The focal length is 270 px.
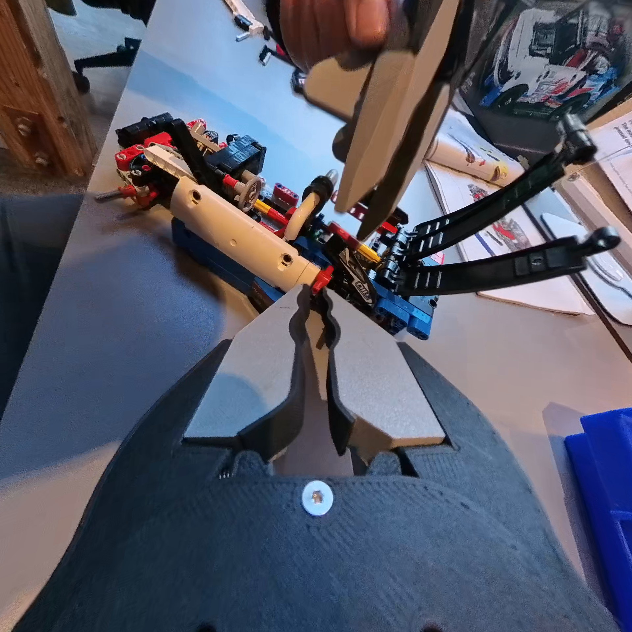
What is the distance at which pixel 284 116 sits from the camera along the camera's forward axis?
0.325 metres

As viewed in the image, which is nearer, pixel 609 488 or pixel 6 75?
pixel 609 488

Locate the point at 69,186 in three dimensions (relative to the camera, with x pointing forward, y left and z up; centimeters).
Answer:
(92.7, 86.3, 45.2)

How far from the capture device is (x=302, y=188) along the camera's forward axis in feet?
0.889

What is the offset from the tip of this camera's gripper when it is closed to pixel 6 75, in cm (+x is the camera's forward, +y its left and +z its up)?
(54.2, 81.2, 61.5)

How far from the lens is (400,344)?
0.312ft

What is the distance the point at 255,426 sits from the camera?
0.217 feet

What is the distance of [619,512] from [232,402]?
0.263m

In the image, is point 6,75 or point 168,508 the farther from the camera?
point 6,75

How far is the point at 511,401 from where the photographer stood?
23.0cm

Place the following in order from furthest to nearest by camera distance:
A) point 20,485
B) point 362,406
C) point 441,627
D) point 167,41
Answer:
point 167,41 → point 20,485 → point 362,406 → point 441,627

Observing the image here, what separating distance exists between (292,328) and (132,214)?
0.541 ft

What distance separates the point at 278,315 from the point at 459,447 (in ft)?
0.246

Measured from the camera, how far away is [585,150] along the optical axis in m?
0.100

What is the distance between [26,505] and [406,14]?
0.247m

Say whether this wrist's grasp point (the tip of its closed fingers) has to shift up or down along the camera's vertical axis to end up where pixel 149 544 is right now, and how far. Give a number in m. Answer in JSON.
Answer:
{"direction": "down", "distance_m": 0.052}

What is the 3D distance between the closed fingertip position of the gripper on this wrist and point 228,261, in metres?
0.064

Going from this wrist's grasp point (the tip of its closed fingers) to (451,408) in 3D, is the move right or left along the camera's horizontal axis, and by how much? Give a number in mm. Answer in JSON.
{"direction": "right", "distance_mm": 37}

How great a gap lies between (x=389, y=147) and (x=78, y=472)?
200 mm

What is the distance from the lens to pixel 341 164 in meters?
0.320

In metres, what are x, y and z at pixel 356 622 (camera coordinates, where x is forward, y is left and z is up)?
(0.037, -0.006, -0.043)

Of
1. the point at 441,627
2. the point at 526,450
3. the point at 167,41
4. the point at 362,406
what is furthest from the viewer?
the point at 167,41

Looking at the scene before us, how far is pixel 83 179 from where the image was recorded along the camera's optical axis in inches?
37.71

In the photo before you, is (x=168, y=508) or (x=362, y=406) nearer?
(x=168, y=508)

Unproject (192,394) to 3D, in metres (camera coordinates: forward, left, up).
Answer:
(0.075, 0.035, -0.022)

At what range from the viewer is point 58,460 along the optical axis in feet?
0.382

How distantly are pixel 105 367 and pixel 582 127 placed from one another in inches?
9.60
